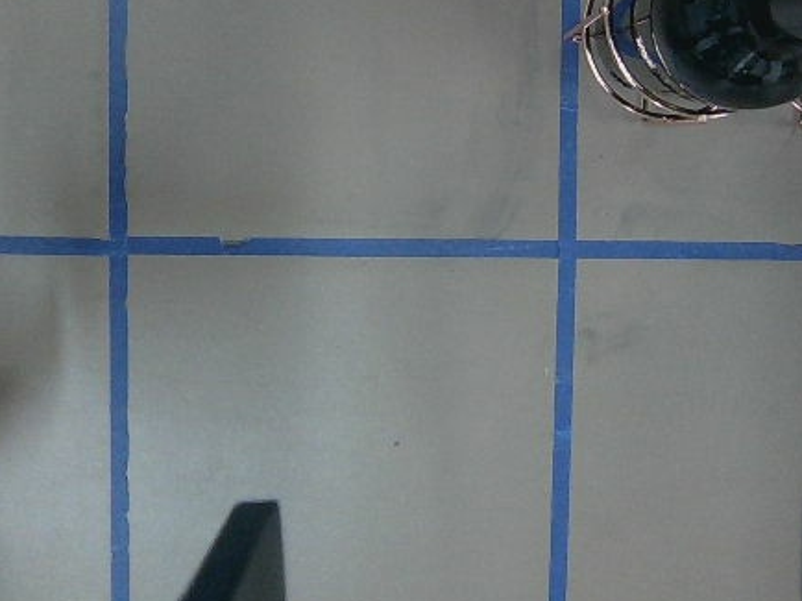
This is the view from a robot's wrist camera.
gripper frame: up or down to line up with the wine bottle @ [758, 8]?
up
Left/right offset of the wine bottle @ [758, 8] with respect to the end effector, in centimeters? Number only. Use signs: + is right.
7.8
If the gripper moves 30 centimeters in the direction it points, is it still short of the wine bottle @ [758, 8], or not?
No
